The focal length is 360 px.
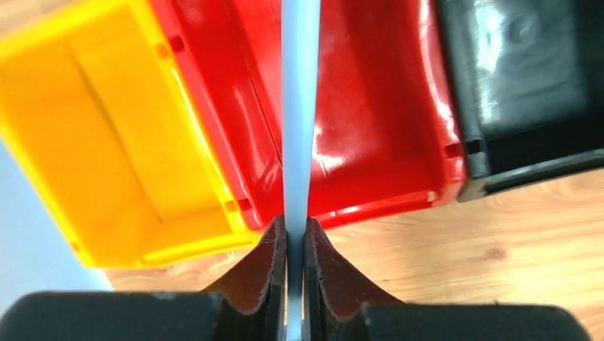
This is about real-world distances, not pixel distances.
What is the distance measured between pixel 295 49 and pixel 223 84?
114 mm

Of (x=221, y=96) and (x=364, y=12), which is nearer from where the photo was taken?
(x=221, y=96)

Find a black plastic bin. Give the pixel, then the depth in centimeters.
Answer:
(541, 59), 22.5 centimeters

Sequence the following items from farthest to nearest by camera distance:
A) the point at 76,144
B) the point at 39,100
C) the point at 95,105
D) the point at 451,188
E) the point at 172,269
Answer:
the point at 172,269 → the point at 95,105 → the point at 76,144 → the point at 39,100 → the point at 451,188

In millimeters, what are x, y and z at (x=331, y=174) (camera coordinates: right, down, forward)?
(22, 3, 271)

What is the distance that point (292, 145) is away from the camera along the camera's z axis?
11.0 cm

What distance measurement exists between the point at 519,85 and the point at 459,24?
0.347 ft

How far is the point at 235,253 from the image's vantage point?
31.4 centimetres

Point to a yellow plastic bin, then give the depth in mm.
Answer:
(105,143), 268 mm

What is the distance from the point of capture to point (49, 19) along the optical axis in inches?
7.06

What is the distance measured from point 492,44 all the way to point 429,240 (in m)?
0.147

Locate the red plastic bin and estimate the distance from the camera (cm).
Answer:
(373,101), 24.8 cm

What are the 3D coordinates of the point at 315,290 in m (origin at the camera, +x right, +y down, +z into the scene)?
(0.003, 0.026, 0.077)

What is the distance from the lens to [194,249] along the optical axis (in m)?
0.263

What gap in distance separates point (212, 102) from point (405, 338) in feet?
0.552

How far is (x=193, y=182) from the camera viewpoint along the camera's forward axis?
0.944 ft

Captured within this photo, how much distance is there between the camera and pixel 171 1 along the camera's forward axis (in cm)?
16.7

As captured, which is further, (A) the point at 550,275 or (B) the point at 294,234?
(A) the point at 550,275

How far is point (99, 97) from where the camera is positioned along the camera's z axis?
270mm

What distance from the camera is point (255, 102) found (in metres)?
0.246
